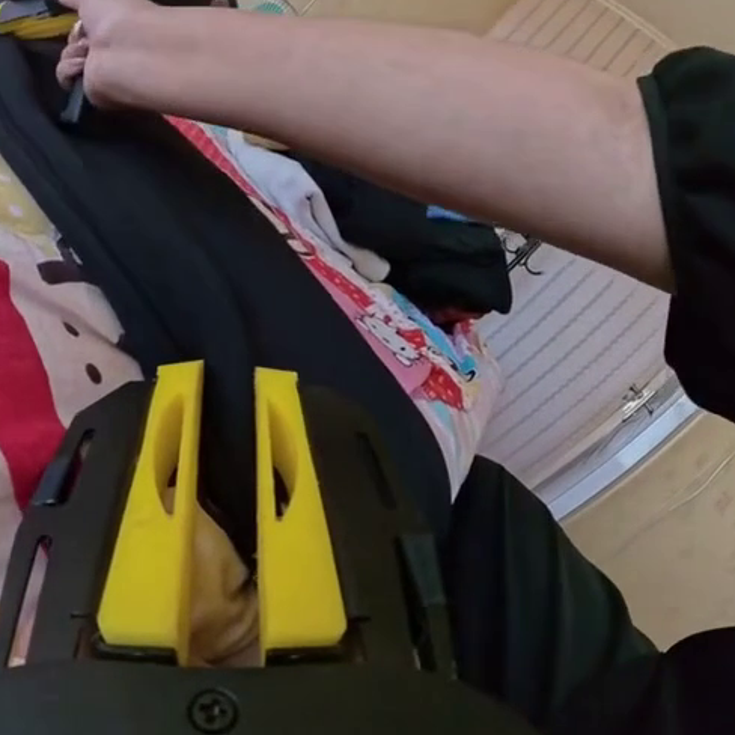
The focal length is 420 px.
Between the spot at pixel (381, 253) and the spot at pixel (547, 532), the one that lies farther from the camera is the spot at pixel (381, 253).
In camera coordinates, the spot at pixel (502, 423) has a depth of 248.1 cm.
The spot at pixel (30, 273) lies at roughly 12.1 cm from the camera.
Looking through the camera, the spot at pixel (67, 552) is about 5.8 cm away.
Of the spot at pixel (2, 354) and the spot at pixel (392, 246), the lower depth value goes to the spot at pixel (2, 354).
